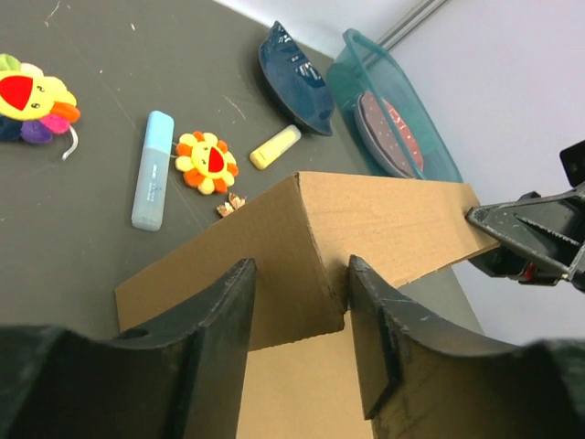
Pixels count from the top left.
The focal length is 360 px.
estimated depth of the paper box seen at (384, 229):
18.4 centimeters
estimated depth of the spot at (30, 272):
22.1 centimeters
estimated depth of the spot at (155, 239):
29.0 centimeters
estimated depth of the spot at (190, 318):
8.4 centimeters
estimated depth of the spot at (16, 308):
20.8 centimeters
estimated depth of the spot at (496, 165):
70.6 centimeters
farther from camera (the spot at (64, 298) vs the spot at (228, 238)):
the spot at (64, 298)
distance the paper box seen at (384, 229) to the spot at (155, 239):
19.3 centimeters
